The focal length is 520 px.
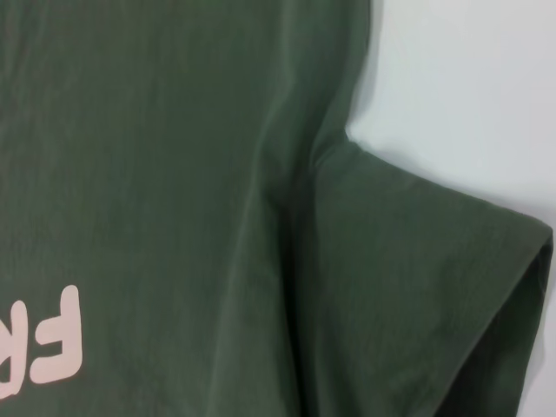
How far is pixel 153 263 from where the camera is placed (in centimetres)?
26.0

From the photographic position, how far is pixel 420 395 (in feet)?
0.64

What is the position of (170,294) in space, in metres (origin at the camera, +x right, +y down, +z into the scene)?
(-0.054, 0.041, 0.251)

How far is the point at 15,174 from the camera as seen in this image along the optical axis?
12.52 inches

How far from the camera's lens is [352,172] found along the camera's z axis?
0.22 m

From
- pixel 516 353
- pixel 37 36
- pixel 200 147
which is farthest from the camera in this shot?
pixel 37 36

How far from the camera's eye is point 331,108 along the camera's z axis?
23.0 cm

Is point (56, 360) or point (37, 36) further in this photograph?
point (37, 36)

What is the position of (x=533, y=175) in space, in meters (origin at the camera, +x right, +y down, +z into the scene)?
(0.094, -0.013, 0.199)

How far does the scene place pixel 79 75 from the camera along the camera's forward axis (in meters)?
0.32

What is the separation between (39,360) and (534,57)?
272 mm

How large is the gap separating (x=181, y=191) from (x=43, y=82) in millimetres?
136

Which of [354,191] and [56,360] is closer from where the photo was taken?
[354,191]

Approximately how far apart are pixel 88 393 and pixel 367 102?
19.1 cm

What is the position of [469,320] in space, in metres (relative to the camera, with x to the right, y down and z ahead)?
(0.068, 0.040, 0.193)

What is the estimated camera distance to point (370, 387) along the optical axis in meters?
0.20

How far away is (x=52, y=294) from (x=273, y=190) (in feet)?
0.47

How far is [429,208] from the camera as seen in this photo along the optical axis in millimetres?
209

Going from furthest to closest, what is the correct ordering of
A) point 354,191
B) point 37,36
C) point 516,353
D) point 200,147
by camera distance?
point 37,36, point 200,147, point 354,191, point 516,353

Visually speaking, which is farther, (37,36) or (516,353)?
(37,36)

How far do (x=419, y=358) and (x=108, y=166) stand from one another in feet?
0.62

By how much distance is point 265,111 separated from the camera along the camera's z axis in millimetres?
254

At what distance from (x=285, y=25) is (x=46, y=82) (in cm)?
16.2
